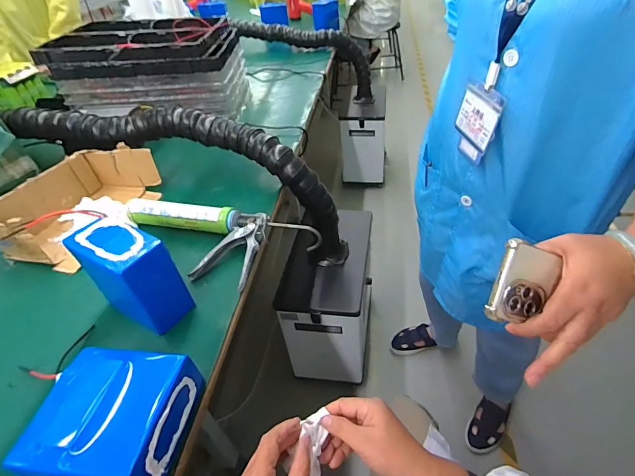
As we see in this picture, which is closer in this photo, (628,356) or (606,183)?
(606,183)

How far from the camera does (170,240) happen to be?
806mm

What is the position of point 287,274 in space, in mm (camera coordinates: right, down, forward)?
(-87, 111, 1105)

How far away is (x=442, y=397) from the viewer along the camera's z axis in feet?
4.010

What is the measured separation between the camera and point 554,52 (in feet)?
1.372

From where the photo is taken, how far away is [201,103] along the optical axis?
1.138m

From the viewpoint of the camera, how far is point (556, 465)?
0.995 metres

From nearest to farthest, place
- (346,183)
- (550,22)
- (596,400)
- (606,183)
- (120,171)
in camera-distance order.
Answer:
(550,22) < (606,183) < (120,171) < (596,400) < (346,183)

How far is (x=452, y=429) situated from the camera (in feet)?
3.652

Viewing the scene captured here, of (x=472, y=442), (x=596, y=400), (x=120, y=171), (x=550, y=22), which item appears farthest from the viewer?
(x=596, y=400)

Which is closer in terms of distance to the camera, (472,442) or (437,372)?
(472,442)

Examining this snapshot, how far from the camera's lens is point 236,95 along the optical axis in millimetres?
1211

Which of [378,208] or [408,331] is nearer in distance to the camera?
[408,331]

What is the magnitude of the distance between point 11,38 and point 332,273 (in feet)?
5.986

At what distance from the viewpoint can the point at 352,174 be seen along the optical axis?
2.095 m

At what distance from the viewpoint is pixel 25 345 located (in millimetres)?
636

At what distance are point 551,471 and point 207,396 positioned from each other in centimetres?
104.5

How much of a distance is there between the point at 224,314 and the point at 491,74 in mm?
565

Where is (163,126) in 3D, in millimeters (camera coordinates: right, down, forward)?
(-366, -268, 902)

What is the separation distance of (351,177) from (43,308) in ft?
5.390

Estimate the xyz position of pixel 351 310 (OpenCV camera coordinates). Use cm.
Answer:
(9.3, 19.1, 94.4)

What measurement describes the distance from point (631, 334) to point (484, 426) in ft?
2.305

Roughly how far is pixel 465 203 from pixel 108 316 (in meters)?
0.661
